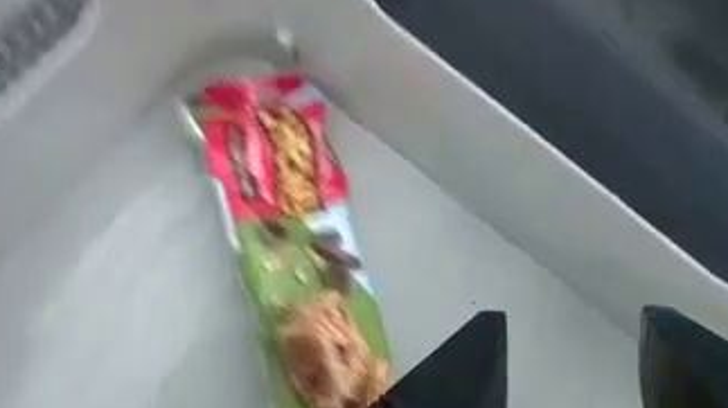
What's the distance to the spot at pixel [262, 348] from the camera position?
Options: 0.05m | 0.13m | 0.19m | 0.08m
0.19m
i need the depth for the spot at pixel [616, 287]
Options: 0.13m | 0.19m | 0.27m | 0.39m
0.19m
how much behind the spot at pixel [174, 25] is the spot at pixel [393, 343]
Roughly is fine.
0.03m
